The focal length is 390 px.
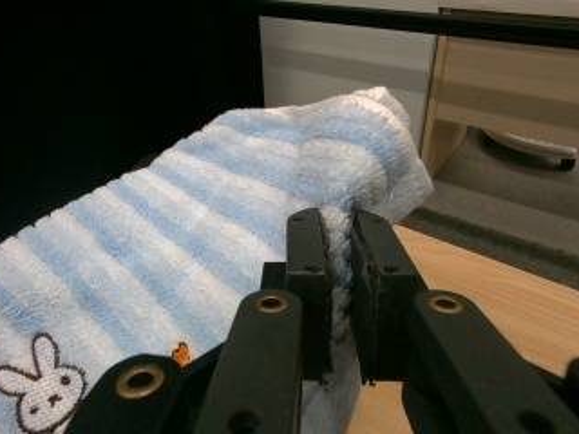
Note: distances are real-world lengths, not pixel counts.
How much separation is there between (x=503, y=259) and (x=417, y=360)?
1332mm

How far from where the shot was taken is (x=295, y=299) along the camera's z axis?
0.071m

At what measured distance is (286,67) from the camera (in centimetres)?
153.4

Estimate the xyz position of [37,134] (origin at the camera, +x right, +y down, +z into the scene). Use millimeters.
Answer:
(-763, -249, 1202)

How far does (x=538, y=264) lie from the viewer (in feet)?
3.925

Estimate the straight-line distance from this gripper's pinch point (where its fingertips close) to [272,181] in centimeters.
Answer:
5.3

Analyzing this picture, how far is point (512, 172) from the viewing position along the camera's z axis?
1598 millimetres

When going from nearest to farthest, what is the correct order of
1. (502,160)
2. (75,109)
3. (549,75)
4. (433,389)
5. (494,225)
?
(433,389) → (549,75) → (75,109) → (494,225) → (502,160)

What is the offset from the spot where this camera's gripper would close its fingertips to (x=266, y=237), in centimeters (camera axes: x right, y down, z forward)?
(-1.9, 0.0, 1.9)

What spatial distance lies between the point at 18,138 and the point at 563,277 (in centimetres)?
167.0

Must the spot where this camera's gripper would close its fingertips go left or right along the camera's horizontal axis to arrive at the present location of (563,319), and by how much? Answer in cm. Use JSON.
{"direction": "right", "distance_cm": 24.7}

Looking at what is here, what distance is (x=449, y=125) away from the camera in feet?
5.058

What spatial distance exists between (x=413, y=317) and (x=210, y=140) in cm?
13.9

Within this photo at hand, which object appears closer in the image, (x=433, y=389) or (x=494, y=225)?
(x=433, y=389)

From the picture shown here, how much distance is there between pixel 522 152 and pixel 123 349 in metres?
1.956

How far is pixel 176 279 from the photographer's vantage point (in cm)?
12.7

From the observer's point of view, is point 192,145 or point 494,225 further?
point 494,225

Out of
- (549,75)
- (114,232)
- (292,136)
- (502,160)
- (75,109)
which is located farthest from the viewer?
(502,160)

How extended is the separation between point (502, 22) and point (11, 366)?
3.382 feet

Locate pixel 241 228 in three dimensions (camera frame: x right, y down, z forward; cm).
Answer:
(-1.7, 0.4, 14.0)

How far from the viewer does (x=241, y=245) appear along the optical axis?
13.3cm

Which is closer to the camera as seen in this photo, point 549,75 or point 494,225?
point 549,75

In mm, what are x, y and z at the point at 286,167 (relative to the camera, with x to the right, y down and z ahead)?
(-1, -20, 162)

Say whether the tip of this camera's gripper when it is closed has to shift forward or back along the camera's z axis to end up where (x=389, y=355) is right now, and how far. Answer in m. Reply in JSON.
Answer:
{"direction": "back", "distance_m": 0.035}

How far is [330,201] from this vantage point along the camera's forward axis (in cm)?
12.4

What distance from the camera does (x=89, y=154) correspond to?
1.356m

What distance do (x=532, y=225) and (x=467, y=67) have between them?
58.7 cm
